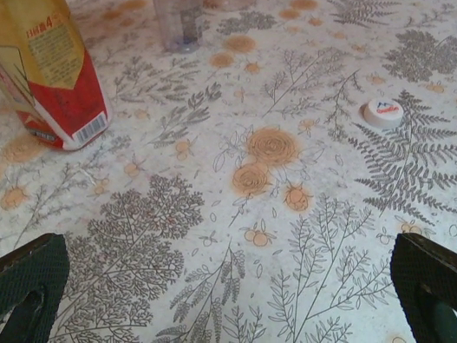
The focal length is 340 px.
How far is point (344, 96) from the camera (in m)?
0.340
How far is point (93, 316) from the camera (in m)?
0.201
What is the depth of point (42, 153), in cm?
29.5
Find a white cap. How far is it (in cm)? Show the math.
Location: (382, 113)
Opposite edges: (365, 107), (401, 119)
Size in the image = √((401 − 365)² + (119 − 107)²) = 38 px
Real size ≈ 3.2 cm
Distance = focal length × real size ÷ size in the image = 340 × 3.2 ÷ 38 = 28.6 cm
